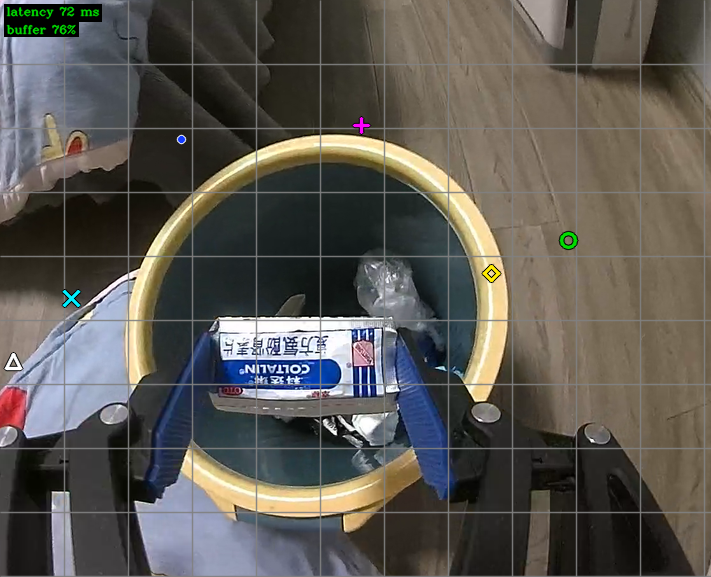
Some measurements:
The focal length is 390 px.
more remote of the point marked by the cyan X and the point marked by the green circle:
the point marked by the cyan X
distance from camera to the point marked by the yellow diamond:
21.9cm
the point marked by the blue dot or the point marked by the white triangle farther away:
the point marked by the white triangle
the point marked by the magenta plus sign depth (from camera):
62.0cm
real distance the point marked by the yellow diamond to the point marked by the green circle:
34.7cm
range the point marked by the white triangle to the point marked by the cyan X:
24.6cm
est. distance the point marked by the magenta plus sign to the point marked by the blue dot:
33.1cm
